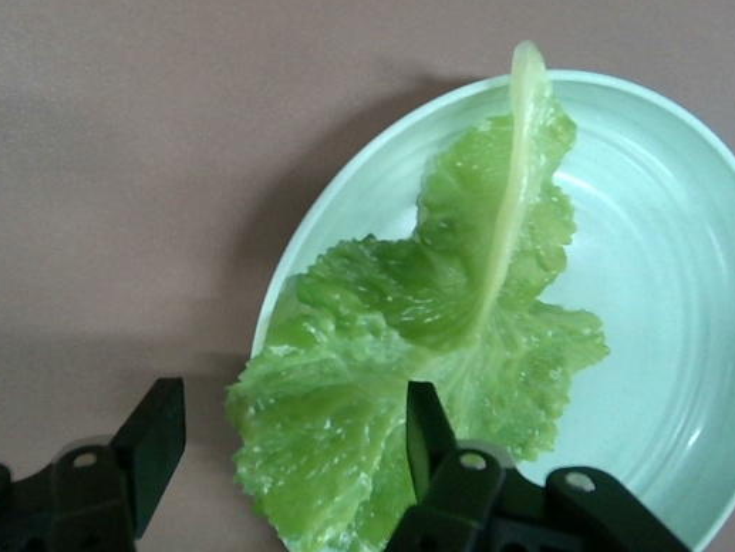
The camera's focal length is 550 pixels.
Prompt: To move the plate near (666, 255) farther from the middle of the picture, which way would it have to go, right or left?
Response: right

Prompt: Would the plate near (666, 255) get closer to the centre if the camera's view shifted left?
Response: no

